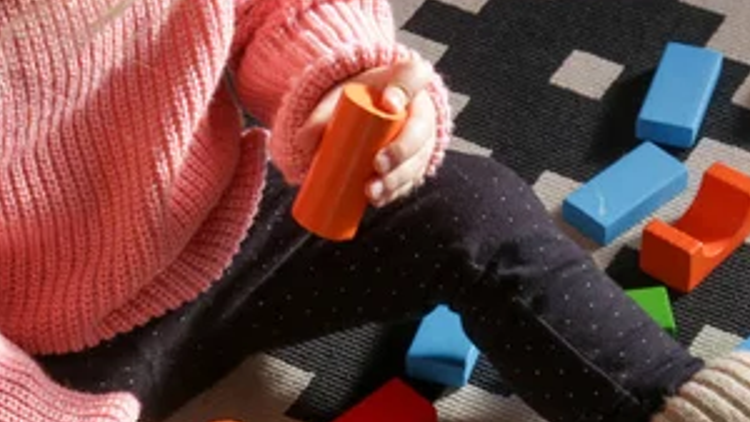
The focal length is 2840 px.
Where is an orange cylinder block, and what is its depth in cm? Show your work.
Location: (346, 166)
Edges: (318, 235), (373, 93)
Apparent size = √((373 - 318)² + (235 - 93)²) = 152 px
Physical size ≈ 5.8 cm
Distance = focal length · physical size / apparent size = 2840 · 5.8 / 152 = 108.4 cm
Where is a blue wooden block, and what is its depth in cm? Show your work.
Location: (626, 193)
Edges: (571, 225), (678, 161)
Apparent size = √((678 - 571)² + (225 - 161)²) = 125 px
Physical size ≈ 5.6 cm
Distance = focal length · physical size / apparent size = 2840 · 5.6 / 125 = 127.2 cm
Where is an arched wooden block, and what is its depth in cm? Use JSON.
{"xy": [703, 228], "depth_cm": 125.3}
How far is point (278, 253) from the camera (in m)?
1.180
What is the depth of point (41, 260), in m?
1.123
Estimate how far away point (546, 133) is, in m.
1.313
